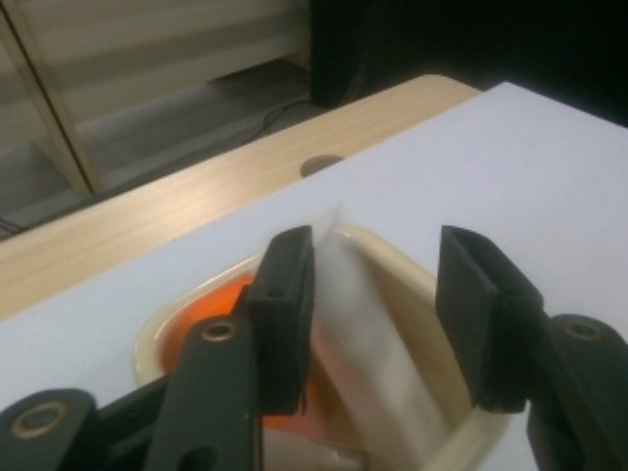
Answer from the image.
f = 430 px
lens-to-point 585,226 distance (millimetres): 294
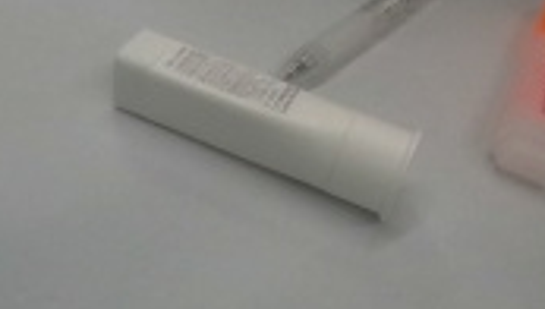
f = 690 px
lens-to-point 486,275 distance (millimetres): 193
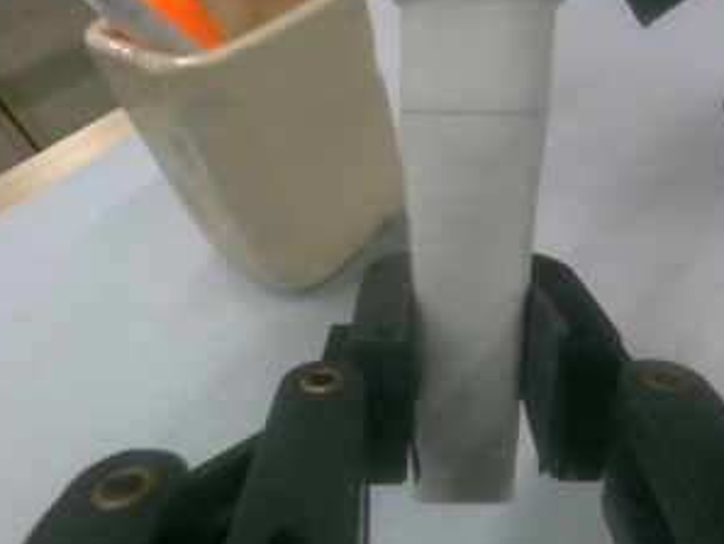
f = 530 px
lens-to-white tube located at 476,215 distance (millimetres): 83
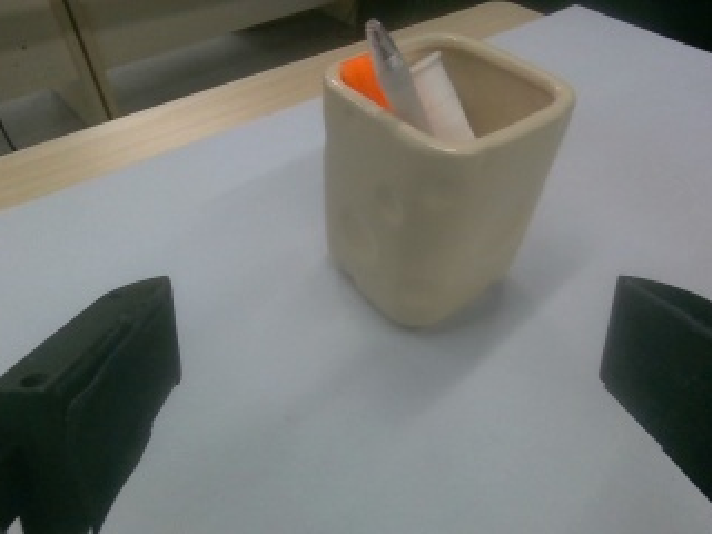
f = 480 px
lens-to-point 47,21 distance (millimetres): 1154
